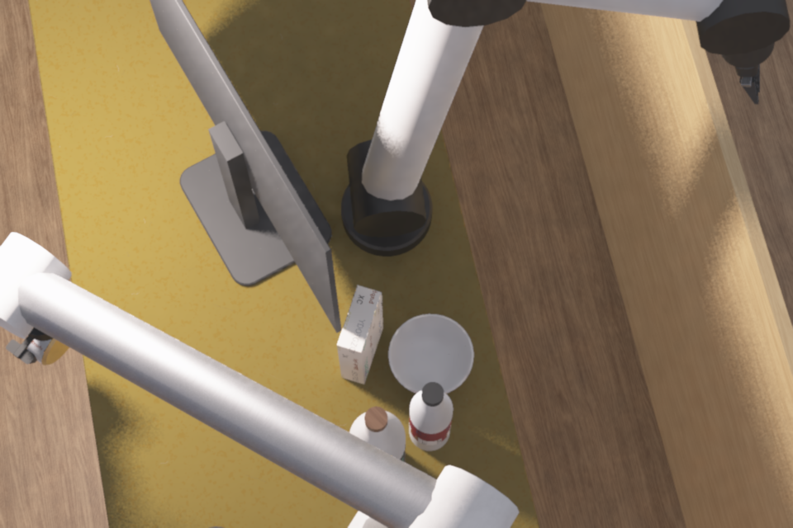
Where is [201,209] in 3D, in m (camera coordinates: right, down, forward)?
(-0.301, -0.084, 2.309)

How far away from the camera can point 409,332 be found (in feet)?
7.31

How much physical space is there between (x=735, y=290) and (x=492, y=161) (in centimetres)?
94.7

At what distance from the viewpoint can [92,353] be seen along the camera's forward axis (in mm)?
1746

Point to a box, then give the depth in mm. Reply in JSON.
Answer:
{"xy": [360, 334], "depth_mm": 2070}

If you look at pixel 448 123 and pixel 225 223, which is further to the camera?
pixel 448 123

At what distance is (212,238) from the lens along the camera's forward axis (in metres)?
2.29

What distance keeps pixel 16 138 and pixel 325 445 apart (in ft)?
5.47

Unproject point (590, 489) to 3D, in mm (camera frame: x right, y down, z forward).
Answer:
(364, 424, 2806)

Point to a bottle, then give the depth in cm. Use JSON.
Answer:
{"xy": [430, 417], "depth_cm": 204.1}

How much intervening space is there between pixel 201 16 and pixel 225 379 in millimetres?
936

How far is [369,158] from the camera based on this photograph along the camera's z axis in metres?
2.09

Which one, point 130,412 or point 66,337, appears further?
point 130,412

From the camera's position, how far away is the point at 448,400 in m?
2.07

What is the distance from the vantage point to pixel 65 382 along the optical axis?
287.5 cm

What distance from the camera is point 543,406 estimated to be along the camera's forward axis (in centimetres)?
285.8

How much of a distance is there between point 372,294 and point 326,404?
222mm

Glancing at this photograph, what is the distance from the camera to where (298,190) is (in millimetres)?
2319
